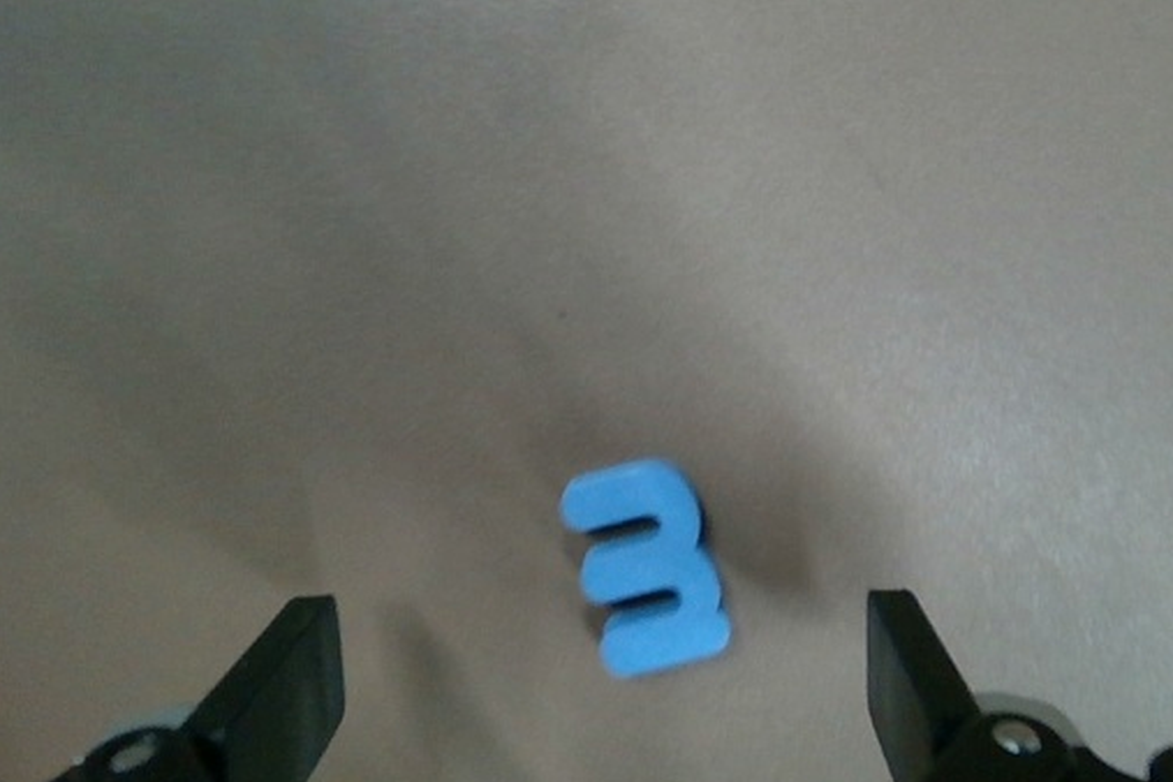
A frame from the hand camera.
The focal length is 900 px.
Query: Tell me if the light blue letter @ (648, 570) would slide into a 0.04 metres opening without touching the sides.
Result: yes
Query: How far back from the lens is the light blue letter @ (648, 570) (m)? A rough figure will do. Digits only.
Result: 0.16
